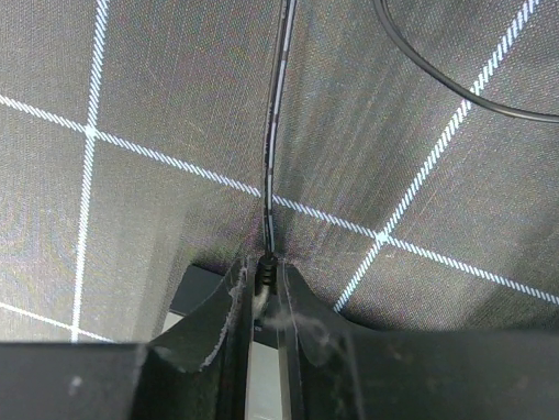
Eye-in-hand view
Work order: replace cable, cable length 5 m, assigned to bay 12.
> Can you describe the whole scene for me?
A dark gripper reaches in from the bottom of the view, with its two fingers around the end of a thin black cable where it meets a dark and pale object. Behind it is a dark grey woven fabric crossed by pale lines in a large check pattern. Another stretch of dark cable curves across the upper right.
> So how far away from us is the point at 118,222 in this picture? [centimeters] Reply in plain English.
Around 16.0 cm.
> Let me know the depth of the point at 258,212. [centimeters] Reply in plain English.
It's roughly 14.9 cm from the lens.
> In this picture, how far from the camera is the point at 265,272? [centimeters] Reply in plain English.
The camera is 15.1 cm from the point at 265,272.
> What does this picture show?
It shows a dark two-fingered gripper at the end of a black cable, over a grey checked fabric.
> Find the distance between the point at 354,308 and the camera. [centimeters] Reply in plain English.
Depth: 16.9 cm.
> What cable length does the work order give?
The work order gives a cable length of 5 m.
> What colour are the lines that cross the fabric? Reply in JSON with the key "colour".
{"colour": "pale blue-white"}
